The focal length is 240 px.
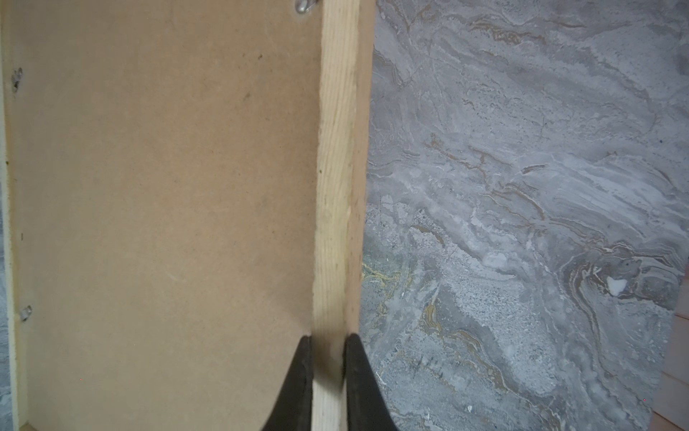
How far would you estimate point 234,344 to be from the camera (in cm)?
12.7

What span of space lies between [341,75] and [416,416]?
1.039 ft

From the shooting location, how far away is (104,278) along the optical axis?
14.8 centimetres

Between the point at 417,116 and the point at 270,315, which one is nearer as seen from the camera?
the point at 270,315

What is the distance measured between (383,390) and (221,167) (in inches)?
10.42

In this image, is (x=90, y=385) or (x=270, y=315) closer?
(x=270, y=315)

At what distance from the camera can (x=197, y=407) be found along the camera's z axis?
0.138m

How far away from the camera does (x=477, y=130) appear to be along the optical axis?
0.780ft

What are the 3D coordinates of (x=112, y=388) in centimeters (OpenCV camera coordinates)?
(-14.0, 10.8, 15.6)

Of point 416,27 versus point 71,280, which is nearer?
point 71,280

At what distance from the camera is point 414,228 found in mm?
243

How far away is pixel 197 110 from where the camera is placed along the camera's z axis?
0.115m

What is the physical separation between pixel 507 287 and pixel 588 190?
0.399ft

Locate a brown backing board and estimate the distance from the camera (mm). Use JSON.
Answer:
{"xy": [167, 187], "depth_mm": 125}

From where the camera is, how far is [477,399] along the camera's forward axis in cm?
25.6

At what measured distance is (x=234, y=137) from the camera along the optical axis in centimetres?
11.1

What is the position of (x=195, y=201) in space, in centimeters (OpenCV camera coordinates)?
(-6.7, -0.5, 12.2)

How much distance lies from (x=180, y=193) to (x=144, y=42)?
0.074 meters
